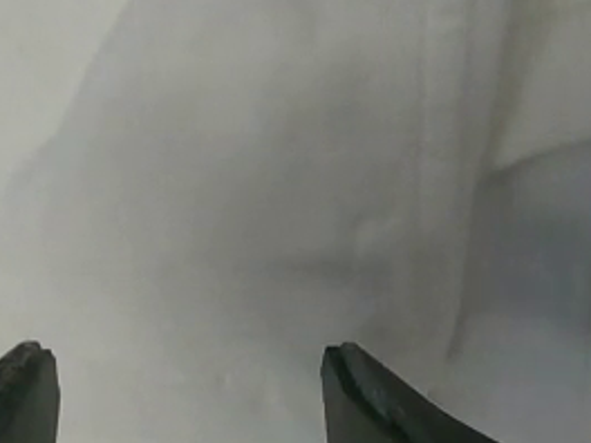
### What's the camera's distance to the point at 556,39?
about 145 mm

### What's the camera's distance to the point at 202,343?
about 190 mm

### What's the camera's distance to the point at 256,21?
about 162 mm

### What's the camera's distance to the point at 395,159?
about 161 mm

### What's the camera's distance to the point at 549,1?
about 143 mm

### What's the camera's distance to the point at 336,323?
about 176 mm

